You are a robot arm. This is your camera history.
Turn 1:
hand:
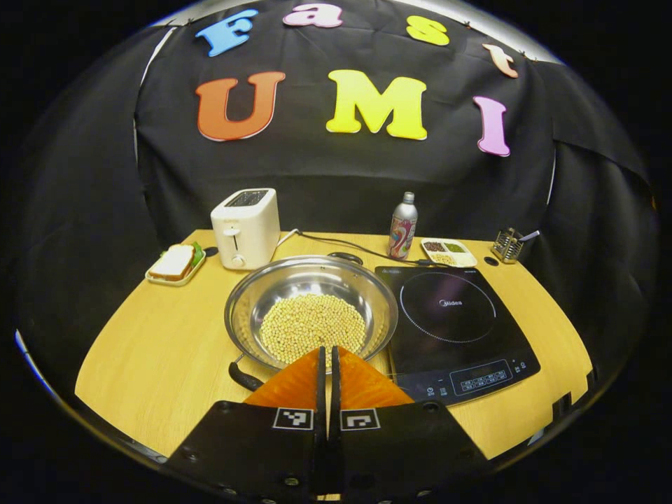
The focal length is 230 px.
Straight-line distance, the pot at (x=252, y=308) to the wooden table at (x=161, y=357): 0.21 m.
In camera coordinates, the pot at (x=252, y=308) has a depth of 0.36 m.
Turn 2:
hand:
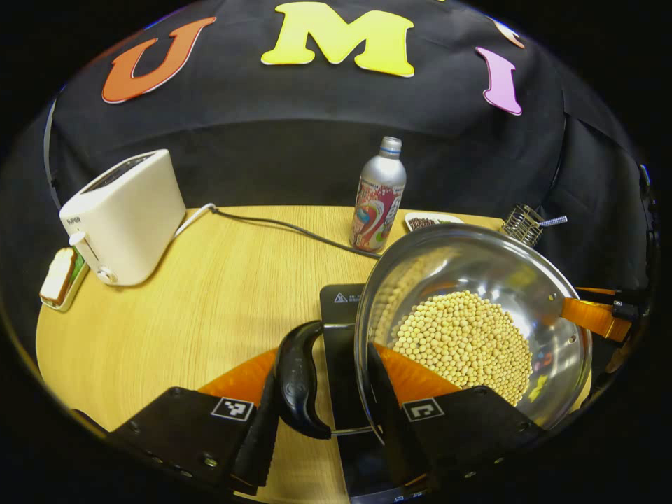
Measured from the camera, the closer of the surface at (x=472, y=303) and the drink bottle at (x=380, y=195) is the surface at (x=472, y=303).
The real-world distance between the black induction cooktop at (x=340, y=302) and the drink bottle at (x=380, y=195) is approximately 0.16 m.
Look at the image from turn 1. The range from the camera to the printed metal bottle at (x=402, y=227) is 0.52 m.
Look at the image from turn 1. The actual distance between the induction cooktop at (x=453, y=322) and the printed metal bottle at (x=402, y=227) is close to 0.29 m.
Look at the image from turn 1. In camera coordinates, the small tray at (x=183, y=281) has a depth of 0.42 m.
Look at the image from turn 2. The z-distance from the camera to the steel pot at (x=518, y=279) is 0.20 m.
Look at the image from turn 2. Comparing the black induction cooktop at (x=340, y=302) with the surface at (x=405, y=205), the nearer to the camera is the black induction cooktop at (x=340, y=302).
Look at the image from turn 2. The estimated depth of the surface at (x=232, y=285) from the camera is 0.27 m.
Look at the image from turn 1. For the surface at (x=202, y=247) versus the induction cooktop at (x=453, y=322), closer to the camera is the induction cooktop at (x=453, y=322).
